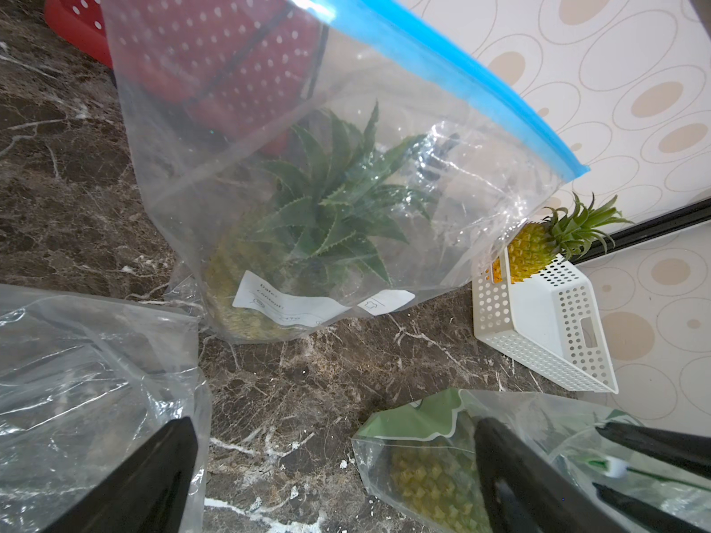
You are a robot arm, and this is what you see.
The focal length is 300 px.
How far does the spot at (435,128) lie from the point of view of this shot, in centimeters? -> Depth: 12.4 cm.
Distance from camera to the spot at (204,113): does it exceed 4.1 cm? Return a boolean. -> True
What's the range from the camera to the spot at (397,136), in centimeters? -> The depth is 12.0 cm.
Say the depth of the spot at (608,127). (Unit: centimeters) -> Maybe 57.0 cm.
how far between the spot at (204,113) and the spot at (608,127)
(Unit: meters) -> 0.713 m or so.
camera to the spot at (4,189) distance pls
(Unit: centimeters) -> Maybe 23.8 cm.
